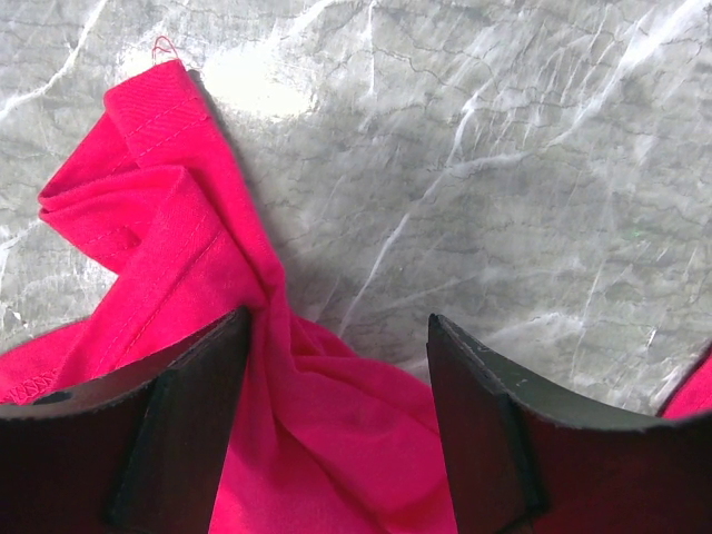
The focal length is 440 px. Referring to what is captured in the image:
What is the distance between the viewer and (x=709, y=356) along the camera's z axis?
0.193 m

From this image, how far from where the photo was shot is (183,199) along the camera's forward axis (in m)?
0.147

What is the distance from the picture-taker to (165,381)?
0.087 m

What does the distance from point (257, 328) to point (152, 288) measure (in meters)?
0.039

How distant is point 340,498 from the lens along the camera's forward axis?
0.171 m

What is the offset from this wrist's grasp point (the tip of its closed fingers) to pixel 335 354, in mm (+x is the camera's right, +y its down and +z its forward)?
(-2, 15, 22)

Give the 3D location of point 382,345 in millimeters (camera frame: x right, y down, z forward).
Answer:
(11, 31, 178)

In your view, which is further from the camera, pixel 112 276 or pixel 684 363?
pixel 684 363

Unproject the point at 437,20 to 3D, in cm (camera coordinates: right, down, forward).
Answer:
(2.8, -8.5, 14.7)

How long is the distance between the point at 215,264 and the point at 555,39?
14.3 centimetres

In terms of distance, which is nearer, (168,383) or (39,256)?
(168,383)

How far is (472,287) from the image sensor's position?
175 mm

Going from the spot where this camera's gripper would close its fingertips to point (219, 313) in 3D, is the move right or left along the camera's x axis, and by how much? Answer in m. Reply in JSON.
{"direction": "left", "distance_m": 0.042}

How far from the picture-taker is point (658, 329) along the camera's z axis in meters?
0.188

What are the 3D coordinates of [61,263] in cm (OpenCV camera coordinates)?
(-10.7, -0.2, 15.8)

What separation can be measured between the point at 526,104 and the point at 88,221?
0.525 ft

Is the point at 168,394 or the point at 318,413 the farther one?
the point at 318,413

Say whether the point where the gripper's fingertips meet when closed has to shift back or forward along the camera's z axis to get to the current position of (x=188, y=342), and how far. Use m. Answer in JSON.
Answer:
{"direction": "back", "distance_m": 0.038}

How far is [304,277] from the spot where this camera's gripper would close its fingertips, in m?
0.027

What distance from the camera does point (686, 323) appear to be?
7.39 inches

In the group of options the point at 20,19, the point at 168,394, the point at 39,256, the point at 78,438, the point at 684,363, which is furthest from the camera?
the point at 684,363

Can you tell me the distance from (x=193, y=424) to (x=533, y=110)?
0.151 metres

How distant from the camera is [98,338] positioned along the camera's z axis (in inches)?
6.18

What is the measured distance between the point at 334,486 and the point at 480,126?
0.148 metres

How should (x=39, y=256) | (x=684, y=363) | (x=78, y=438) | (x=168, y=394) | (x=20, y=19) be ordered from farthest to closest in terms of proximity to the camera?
1. (x=684, y=363)
2. (x=39, y=256)
3. (x=20, y=19)
4. (x=168, y=394)
5. (x=78, y=438)

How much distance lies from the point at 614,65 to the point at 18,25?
0.202 m

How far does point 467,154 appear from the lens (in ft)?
0.525
